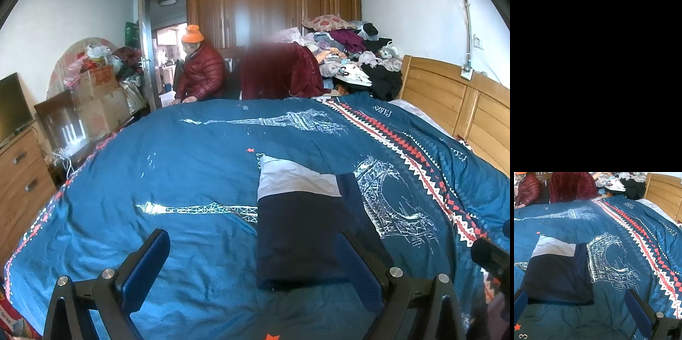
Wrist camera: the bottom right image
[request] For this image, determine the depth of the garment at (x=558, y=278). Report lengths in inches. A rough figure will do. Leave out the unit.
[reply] 15
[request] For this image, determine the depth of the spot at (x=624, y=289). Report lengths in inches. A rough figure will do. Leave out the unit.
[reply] 15
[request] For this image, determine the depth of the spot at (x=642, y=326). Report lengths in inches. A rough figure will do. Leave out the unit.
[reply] 3
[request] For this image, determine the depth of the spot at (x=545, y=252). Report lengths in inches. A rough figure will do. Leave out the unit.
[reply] 18
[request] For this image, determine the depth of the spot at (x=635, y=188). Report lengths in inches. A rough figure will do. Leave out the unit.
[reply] 48
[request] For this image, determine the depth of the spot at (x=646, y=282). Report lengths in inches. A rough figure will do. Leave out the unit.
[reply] 16
